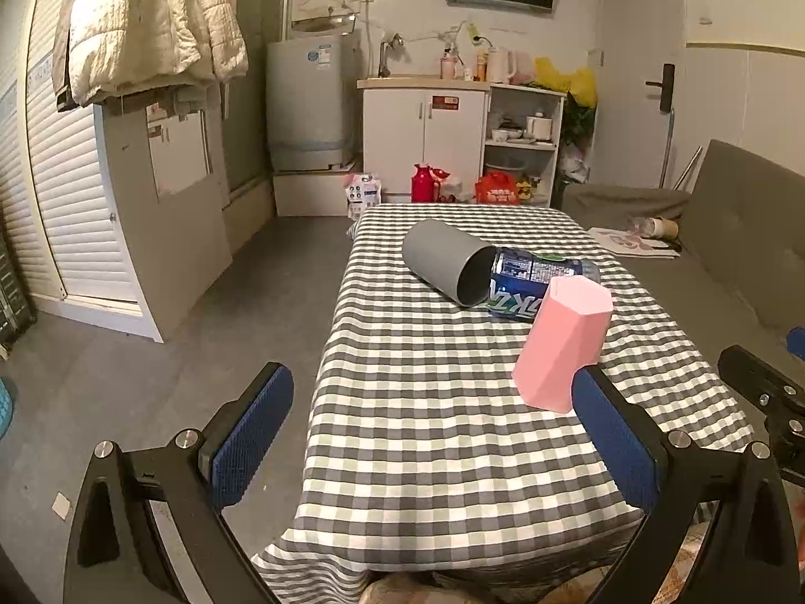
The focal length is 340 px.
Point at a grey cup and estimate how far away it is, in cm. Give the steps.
Location: (447, 262)
Opposite edges: (435, 290), (464, 231)
Size in the image = sqrt((464 - 435)^2 + (290 - 231)^2) = 66 px
Physical size ≈ 6.9 cm
Depth = focal length * physical size / size in the image = 340 * 6.9 / 66 = 35.5 cm
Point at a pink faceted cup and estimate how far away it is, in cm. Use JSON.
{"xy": [562, 342], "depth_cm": 21.8}
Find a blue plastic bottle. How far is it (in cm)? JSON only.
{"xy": [527, 287], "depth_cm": 31.5}
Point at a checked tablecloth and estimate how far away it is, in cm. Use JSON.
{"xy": [433, 434], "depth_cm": 22.6}
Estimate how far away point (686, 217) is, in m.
1.041
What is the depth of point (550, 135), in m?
2.004
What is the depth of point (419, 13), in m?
1.821
